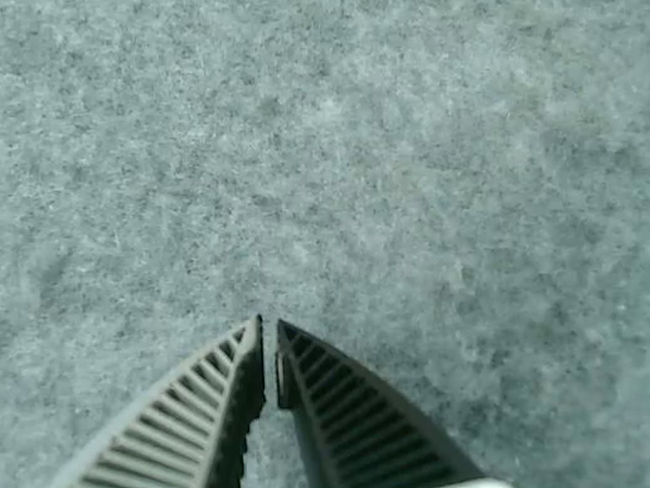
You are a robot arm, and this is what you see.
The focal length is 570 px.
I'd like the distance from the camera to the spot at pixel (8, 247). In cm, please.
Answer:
18.0 centimetres
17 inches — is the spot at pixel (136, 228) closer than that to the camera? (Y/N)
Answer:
Y
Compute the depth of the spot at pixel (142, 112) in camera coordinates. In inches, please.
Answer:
7.6 inches
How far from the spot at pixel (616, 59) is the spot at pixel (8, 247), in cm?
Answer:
21.3 centimetres
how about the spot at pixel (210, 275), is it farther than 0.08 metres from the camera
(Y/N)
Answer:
Y
